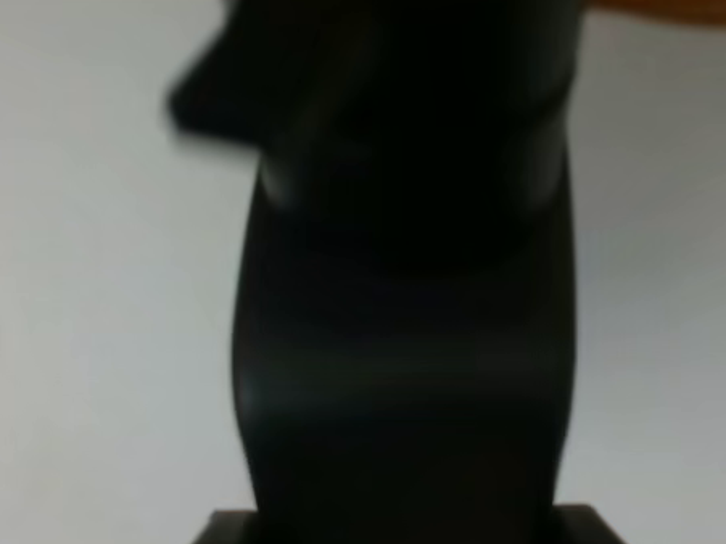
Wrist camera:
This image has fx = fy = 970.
Is the point at (41, 198) at less than 10 cm from the camera? Write 1 for yes and 0 for no.
0
What is the depth value of the point at (137, 277)? Tell me briefly.
27.3 cm or so.
What's the depth to the point at (710, 100)? Tell me briefly.
24.0 cm, roughly.
How far from the camera would you say the point at (623, 329) is? Answer in a sentence.
The depth is 25.8 cm.
Distance between the point at (8, 490) and the point at (709, 313) please
Tell me briefly.
Roughly 21.0 cm.
